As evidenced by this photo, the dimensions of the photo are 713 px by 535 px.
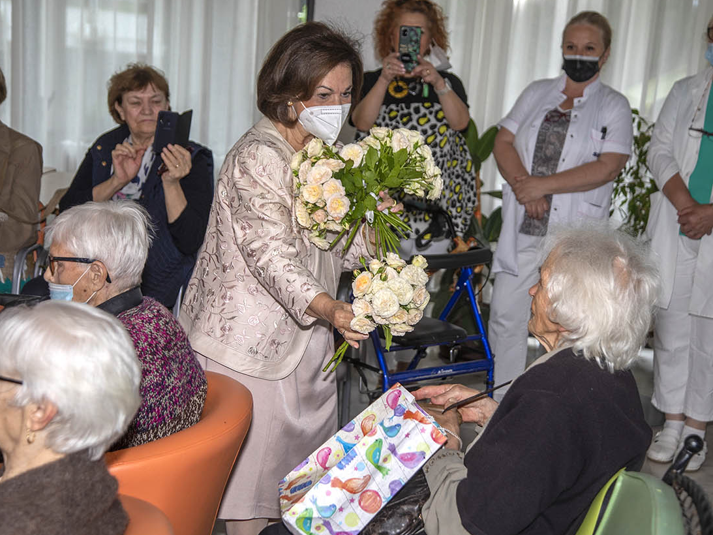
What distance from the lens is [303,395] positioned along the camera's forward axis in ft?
7.63

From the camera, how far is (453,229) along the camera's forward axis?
4041mm

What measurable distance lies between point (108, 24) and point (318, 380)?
4.09 m

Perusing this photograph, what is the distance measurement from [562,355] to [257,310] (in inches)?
34.1

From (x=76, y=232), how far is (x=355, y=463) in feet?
3.03

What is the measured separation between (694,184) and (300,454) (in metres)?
2.29

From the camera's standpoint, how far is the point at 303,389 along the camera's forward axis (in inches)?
91.4

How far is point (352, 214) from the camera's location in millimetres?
1991

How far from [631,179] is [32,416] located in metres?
5.22

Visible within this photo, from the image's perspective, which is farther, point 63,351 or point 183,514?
point 183,514

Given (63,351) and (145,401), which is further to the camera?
(145,401)

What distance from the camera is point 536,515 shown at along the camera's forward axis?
5.18 feet

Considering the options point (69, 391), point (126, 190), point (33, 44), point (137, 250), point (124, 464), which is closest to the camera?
point (69, 391)

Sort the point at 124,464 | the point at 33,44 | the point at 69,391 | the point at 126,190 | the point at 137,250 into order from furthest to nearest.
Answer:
1. the point at 33,44
2. the point at 126,190
3. the point at 137,250
4. the point at 124,464
5. the point at 69,391

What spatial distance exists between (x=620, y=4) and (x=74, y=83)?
3.89 m

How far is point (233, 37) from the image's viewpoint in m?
5.73

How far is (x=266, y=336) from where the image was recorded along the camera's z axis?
2229 millimetres

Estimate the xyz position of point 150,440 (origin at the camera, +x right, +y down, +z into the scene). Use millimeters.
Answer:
(-463, 389, 1842)

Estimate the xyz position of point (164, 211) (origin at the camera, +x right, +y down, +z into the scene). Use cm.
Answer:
(-75, -22, 320)

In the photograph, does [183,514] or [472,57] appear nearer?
[183,514]

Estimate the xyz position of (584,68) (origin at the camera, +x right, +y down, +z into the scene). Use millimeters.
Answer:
(1044, -911, 3716)

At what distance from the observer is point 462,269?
3886mm

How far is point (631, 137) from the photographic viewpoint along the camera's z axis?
3798 millimetres
